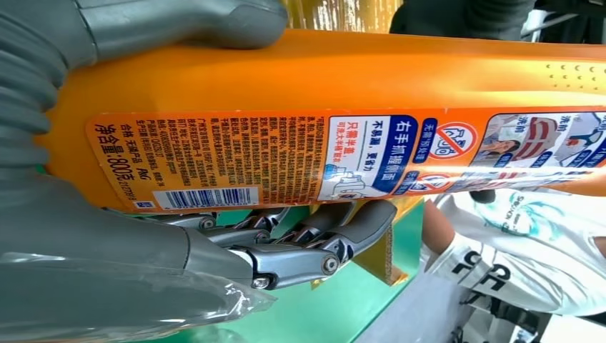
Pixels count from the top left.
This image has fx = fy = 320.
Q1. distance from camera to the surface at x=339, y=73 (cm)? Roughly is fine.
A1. Maybe 11 centimetres.

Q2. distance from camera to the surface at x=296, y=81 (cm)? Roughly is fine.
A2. Maybe 10 centimetres.

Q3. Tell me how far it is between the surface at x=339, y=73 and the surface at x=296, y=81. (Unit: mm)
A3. The distance is about 15 millimetres.

